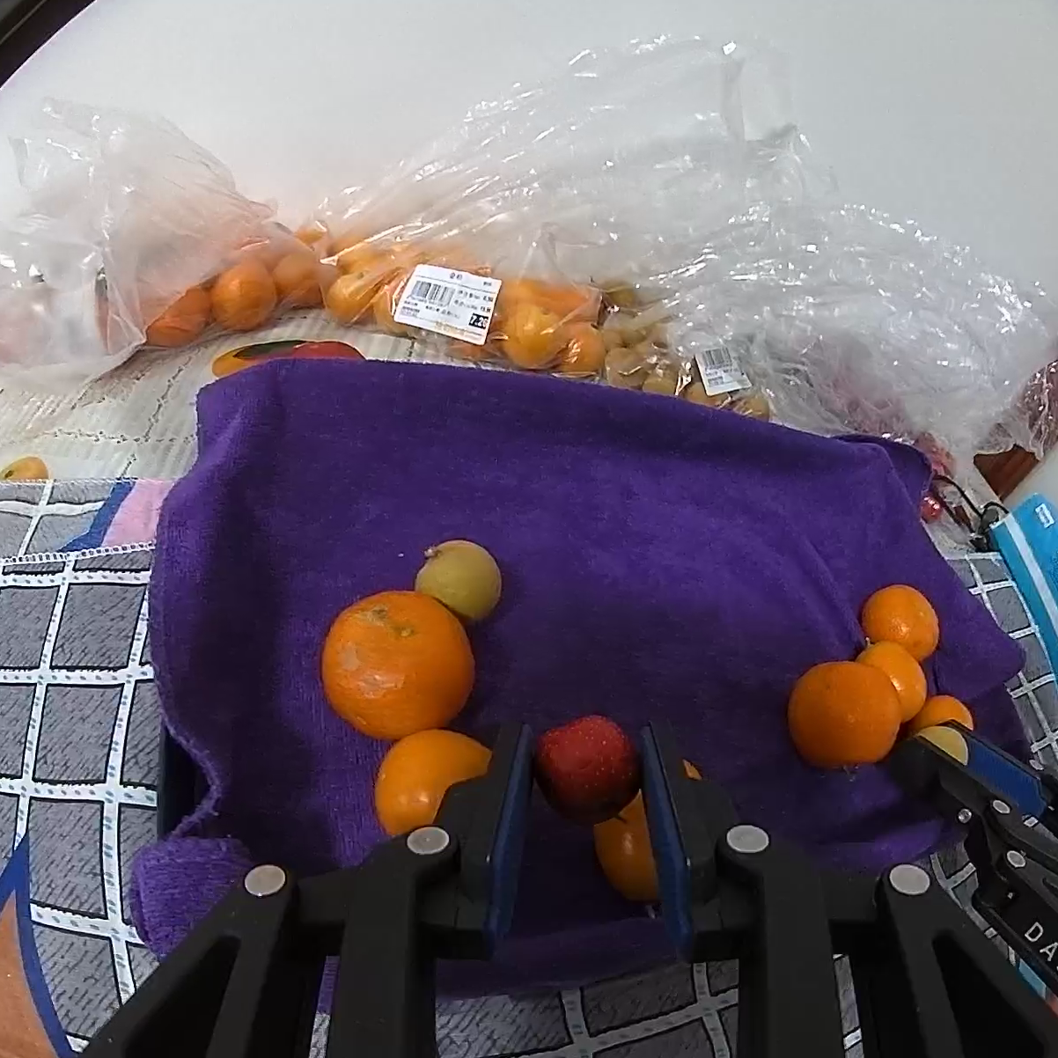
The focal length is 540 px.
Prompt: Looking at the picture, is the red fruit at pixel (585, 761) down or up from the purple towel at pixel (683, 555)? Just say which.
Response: down

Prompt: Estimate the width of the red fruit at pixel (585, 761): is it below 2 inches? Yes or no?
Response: yes

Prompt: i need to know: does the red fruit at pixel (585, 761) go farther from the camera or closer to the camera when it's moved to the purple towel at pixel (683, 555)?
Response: farther

